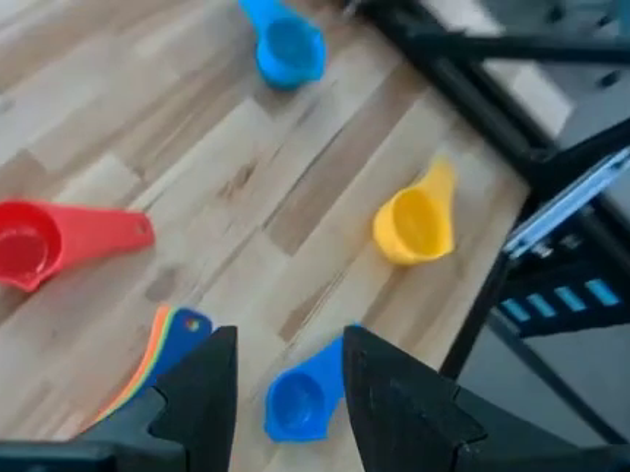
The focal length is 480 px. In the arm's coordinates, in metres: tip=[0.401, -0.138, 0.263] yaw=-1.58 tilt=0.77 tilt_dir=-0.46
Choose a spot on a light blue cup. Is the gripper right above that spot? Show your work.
Light blue cup: pixel (290, 46)
Where the gripper would land: (126, 402)
Gap right in the image ≈ 0.123 m
Gap up in the image ≈ 0.336 m
Image right, in the arm's axes = (cos(yaw), sin(yaw)) = (cos(-1.58), sin(-1.58)) = (-0.009, -1.000)
Image up, in the arm's axes = (-sin(yaw), cos(yaw)) = (1.000, -0.009)
Move = gap right × image right + gap up × image up = 0.123 × (-0.009, -1.000) + 0.336 × (1.000, -0.009) = (0.335, -0.126) m
Target = tip + move = (0.401, -0.138) + (0.335, -0.126) = (0.736, -0.264) m
Distance to move = √(0.335² + (-0.126)²) = 0.358 m
Lined up (within 0.02 m)? 0.358 ≥ 0.02, so no
